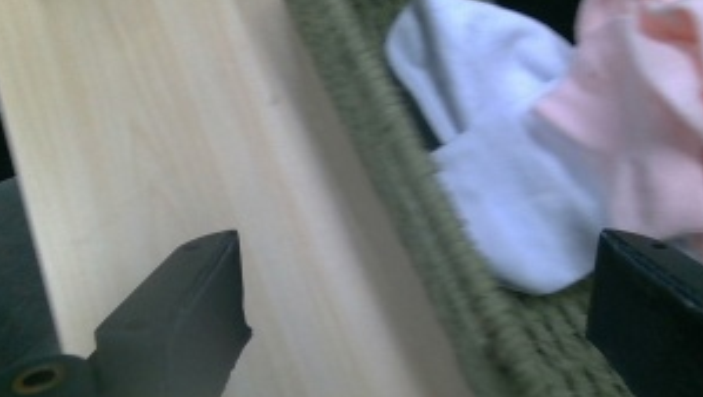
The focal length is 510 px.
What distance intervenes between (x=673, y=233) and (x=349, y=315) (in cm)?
14.2

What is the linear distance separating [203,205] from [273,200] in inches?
1.51

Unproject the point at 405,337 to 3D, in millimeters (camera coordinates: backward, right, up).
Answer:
(-236, 26, -65)

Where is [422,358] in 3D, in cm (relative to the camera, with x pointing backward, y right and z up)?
(-23.2, 3.3, -7.4)

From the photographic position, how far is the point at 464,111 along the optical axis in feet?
0.77

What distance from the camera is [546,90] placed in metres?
0.23

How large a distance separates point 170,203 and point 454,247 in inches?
7.59

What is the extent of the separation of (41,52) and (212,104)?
0.393 ft

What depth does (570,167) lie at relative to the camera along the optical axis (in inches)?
8.75

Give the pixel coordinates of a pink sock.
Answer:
(675, 90)

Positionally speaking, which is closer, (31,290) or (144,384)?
(144,384)

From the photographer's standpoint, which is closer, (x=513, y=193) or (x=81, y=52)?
(x=513, y=193)

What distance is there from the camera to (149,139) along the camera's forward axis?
0.953 ft

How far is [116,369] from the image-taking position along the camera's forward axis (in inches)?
2.60

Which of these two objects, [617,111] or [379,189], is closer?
[617,111]

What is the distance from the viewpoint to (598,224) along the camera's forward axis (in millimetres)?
214

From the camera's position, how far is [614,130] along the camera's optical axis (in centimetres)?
20.5

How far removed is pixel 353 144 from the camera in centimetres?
26.8
